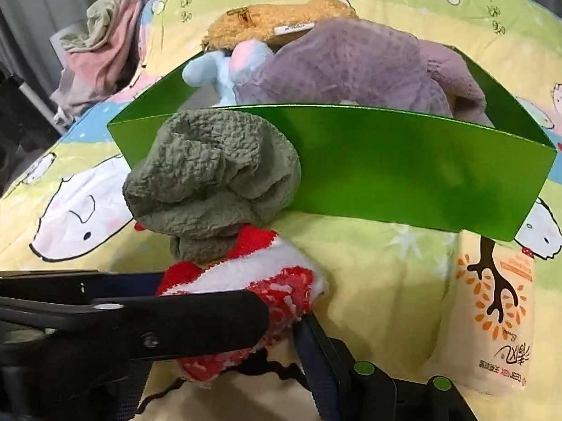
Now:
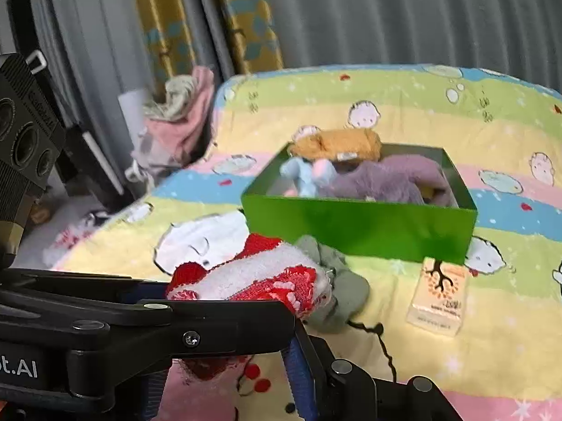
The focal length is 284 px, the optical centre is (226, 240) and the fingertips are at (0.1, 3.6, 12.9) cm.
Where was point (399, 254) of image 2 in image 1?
[407, 215]
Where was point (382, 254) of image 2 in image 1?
[374, 214]
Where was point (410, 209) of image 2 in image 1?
[431, 127]
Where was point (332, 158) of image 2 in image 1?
[265, 36]
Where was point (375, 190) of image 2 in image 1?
[359, 85]
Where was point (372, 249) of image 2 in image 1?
[353, 204]
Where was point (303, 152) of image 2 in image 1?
[218, 37]
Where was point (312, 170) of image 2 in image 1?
[232, 61]
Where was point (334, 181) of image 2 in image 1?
[264, 69]
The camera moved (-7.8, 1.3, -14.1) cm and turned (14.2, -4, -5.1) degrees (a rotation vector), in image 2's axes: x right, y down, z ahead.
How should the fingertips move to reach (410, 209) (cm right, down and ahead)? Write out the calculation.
Match in image 1: (431, 127)
Lens distortion: too large to triangulate
Estimated depth ≈ 23.2 cm
Right of the camera ≈ 17.9 cm
Down from the camera ≈ -3.1 cm
From the fingertips = (right, down, depth) - fingertips = (17.9, -3.1, 23.2) - (0.1, 3.6, 12.9) = (17.8, -6.7, 10.3) cm
Between the fingers? no
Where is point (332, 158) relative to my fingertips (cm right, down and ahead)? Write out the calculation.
Match in image 1: (265, 36)
Lens distortion: too large to triangulate
Estimated depth ≈ 29.6 cm
Right of the camera ≈ 12.0 cm
Down from the camera ≈ -9.3 cm
From the fingertips = (right, down, depth) - fingertips = (12.0, -9.3, 29.6) - (0.1, 3.6, 12.9) = (11.9, -12.9, 16.7) cm
Between the fingers? no
